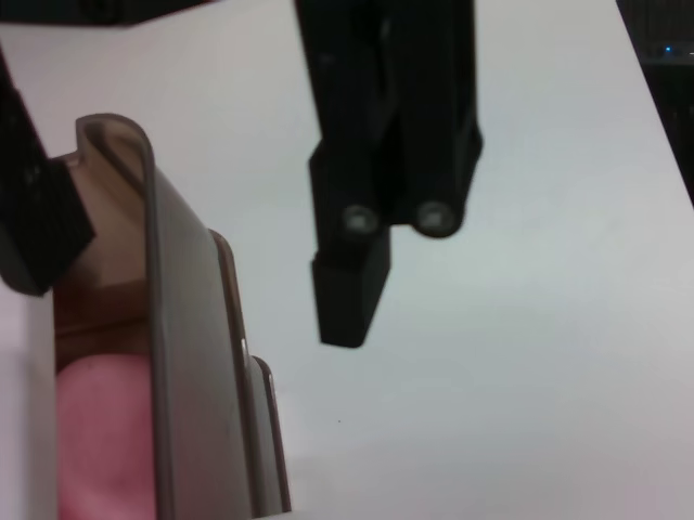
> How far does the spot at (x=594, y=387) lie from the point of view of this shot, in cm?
It's 41.7 centimetres away.
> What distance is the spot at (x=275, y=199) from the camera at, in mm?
About 481 millimetres from the camera.
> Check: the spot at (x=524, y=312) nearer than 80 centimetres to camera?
yes
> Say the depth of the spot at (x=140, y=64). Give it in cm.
Maybe 53.2 centimetres.
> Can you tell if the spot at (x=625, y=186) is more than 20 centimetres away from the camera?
yes
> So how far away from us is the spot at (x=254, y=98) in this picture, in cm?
That's 51.0 centimetres.
